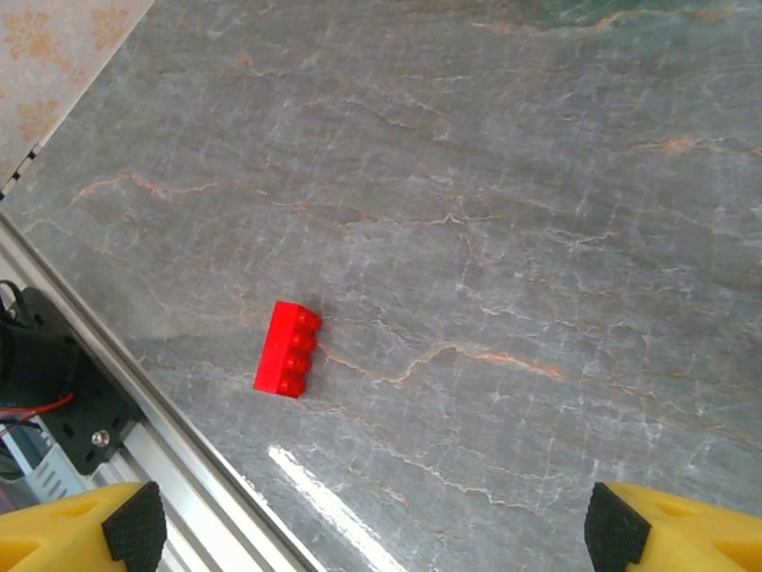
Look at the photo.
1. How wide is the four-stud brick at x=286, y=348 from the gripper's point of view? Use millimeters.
The true width of the four-stud brick at x=286, y=348 is 36 millimeters.
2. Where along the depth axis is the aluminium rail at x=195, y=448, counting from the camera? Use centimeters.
The range from the camera to the aluminium rail at x=195, y=448 is 39.3 centimeters.
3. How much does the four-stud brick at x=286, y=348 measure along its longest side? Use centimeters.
The length of the four-stud brick at x=286, y=348 is about 6.3 centimeters.
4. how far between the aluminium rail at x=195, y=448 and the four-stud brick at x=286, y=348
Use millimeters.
The four-stud brick at x=286, y=348 lies at a distance from the aluminium rail at x=195, y=448 of about 118 millimeters.
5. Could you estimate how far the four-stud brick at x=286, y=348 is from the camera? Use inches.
The four-stud brick at x=286, y=348 lies at roughly 13.8 inches from the camera.
